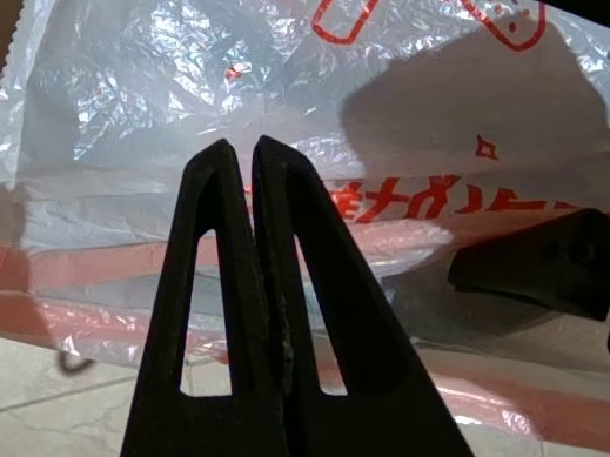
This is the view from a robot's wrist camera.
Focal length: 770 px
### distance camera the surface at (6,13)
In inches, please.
19.5

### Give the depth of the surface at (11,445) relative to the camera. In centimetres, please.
48.9

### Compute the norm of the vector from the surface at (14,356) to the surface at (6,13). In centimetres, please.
23.7

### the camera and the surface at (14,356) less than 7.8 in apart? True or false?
false

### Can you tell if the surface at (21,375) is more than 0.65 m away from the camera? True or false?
false

